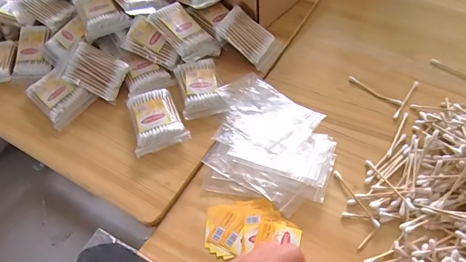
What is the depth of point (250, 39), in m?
0.473
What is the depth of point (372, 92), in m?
0.439
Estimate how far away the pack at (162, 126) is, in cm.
42.5
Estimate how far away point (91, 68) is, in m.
0.447
